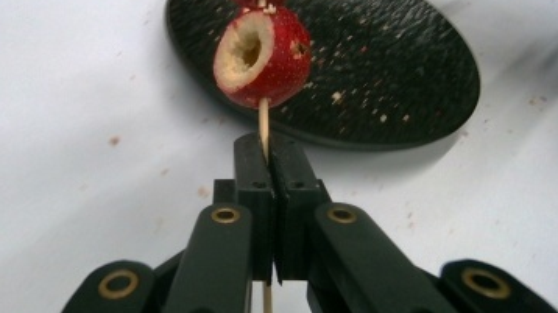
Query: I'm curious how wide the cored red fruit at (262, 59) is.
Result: Around 26 mm across.
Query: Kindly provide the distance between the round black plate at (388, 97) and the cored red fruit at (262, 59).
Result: Roughly 152 mm in a straight line.
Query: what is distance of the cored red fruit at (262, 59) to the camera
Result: The camera is 84 mm from the cored red fruit at (262, 59).
